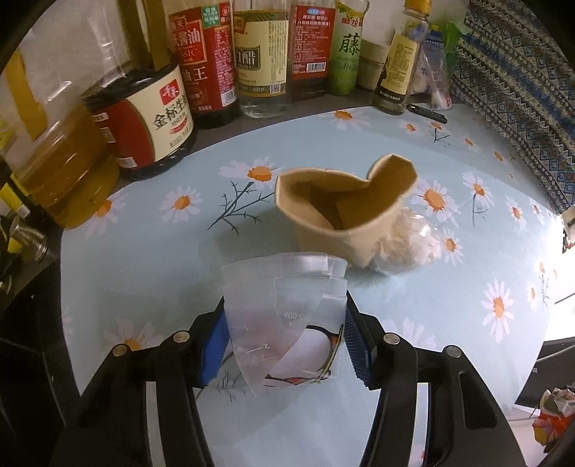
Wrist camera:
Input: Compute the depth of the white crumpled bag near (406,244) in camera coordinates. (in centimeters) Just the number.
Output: 11.4
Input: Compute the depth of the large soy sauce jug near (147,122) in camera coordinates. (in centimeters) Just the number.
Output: 14.4
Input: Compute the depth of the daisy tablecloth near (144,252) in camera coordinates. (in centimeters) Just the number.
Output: 15.6
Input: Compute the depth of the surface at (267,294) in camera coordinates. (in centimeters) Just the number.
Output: 9.4
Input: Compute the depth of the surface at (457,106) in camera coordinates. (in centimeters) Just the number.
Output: 34.7
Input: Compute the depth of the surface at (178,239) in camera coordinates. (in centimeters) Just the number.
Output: 16.3
